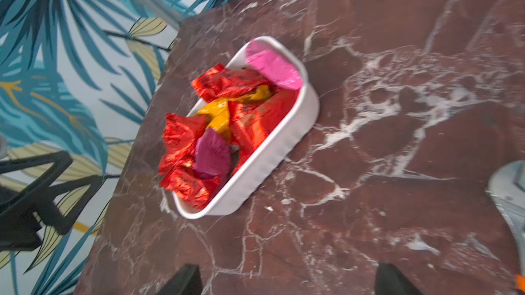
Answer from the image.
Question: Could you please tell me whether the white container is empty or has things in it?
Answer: The white container is filled with colourful wrapped items.

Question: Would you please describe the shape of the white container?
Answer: It is an elongated rectangle with rounded corners.

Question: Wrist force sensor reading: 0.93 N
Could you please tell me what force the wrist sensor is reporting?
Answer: The wrist force sensor is reporting 0.93 N.

Question: Distance of the box near (275,148) from the gripper fingertips? In meters, please. Roughly is fine. Use a full sentence.
Answer: The gap between the jaw tips and the box near (275,148) is about 0.21 metres.

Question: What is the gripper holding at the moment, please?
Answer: Nothing, as far as can be seen.

